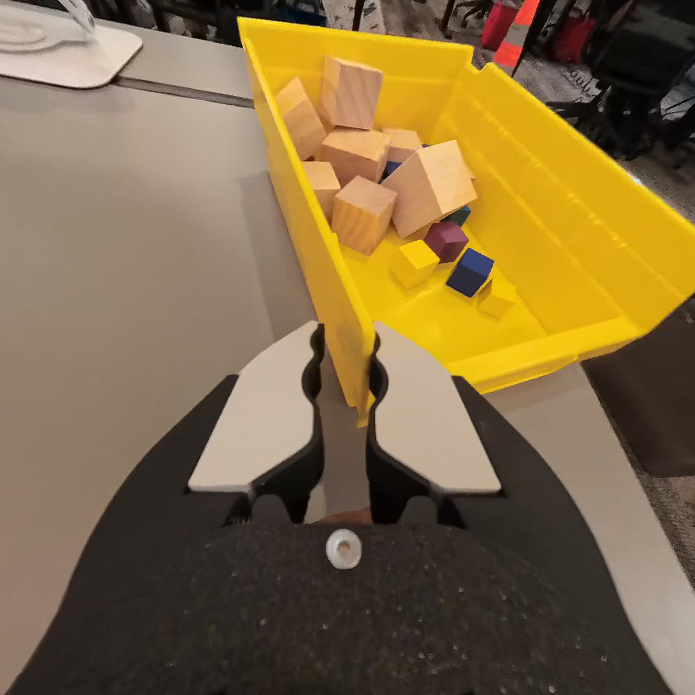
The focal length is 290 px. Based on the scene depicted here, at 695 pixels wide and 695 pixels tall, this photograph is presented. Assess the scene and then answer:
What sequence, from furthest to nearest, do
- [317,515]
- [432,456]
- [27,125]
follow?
[27,125]
[317,515]
[432,456]

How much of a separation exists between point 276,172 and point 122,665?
25.5 cm

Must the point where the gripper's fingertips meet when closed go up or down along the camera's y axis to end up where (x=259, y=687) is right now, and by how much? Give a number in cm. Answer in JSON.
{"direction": "down", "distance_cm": 5.3}

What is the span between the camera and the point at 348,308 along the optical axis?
119 mm

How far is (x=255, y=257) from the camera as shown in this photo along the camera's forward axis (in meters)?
0.238

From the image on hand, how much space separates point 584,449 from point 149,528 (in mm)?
248

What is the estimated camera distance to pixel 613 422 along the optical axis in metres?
1.028

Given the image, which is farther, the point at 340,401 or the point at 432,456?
the point at 340,401

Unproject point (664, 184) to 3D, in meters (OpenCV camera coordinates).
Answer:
(2.261, -1.162, 2.078)

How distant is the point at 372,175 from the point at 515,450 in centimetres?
25.4

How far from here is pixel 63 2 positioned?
309mm

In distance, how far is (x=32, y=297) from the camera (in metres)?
0.190

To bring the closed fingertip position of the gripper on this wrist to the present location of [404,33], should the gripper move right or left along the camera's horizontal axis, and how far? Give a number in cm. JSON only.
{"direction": "right", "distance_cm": 55.9}

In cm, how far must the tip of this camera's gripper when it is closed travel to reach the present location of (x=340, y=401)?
6.4

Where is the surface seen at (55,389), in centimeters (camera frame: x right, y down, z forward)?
(-16.5, 2.4, 16.5)

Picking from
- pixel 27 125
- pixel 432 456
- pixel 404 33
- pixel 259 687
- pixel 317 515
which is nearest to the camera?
pixel 259 687

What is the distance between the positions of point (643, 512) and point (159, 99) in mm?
572

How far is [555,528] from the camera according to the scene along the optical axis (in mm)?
56

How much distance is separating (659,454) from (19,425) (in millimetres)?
1399

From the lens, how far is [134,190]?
0.252 meters

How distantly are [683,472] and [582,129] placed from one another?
2.489 metres

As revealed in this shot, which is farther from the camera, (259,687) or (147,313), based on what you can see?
(147,313)

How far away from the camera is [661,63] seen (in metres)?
1.668

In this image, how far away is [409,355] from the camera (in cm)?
10.3

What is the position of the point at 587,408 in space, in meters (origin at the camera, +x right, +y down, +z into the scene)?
(0.178, 0.045, 0.216)

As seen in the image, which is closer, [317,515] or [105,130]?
[317,515]

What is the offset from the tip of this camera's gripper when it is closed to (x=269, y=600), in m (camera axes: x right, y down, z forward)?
(-0.011, 0.048, -0.100)
